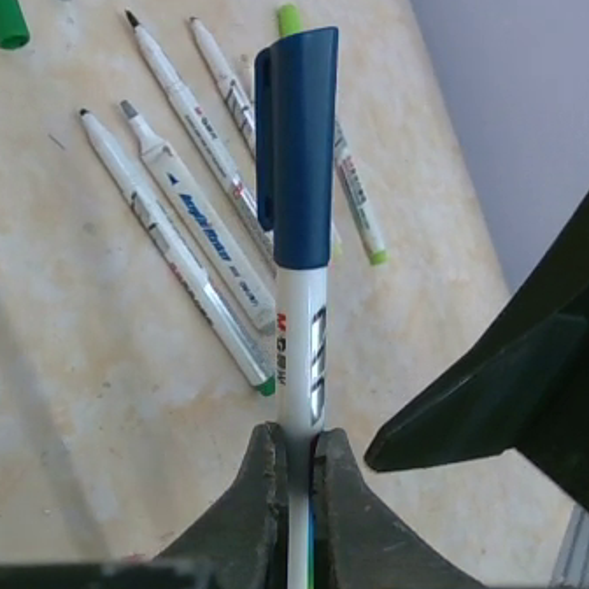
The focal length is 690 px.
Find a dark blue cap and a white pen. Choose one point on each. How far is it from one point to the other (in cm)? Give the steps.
Dark blue cap: at (295, 70), depth ≈ 11.6 cm
White pen: at (181, 100), depth ≈ 28.9 cm
Gap across the image ≈ 7.8 cm
Depth gap = 28.9 - 11.6 = 17.3 cm
Total distance = sqrt(gap across the image^2 + depth gap^2) = sqrt(7.8^2 + 17.3^2) = 19.0 cm
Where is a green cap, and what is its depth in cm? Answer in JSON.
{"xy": [286, 14], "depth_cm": 40.2}
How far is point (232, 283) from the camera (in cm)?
29.0
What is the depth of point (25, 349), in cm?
20.2
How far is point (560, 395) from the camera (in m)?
0.224
